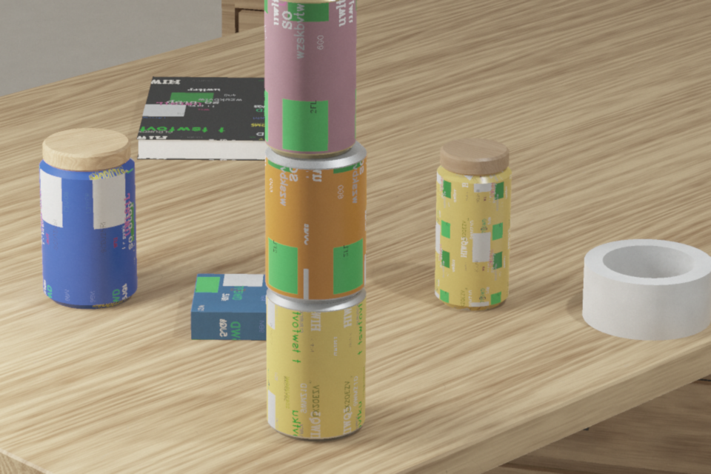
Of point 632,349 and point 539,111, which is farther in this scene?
point 539,111

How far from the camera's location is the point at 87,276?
2.47m

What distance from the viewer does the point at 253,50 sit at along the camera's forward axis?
3182 millimetres

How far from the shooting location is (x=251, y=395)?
7.623 ft

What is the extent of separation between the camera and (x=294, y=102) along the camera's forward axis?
84.88 inches

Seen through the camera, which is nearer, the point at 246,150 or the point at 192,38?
the point at 246,150

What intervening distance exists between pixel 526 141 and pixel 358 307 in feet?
2.35

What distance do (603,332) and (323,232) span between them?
358 mm

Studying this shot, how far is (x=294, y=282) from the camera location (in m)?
2.20

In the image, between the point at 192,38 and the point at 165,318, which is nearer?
the point at 165,318

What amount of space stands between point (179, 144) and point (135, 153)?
48 mm

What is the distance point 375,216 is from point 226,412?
454 mm

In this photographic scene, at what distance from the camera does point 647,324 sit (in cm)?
242.9

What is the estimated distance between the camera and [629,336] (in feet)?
7.99

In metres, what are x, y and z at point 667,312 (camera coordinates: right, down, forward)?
(0.251, 0.060, 2.427)

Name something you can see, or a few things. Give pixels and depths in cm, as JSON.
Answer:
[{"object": "box", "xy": [229, 307], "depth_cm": 242.7}, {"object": "can", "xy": [315, 226], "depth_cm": 218.0}]

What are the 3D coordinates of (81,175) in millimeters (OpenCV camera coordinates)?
(-222, -50, 2446)

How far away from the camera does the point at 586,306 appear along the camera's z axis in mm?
2467
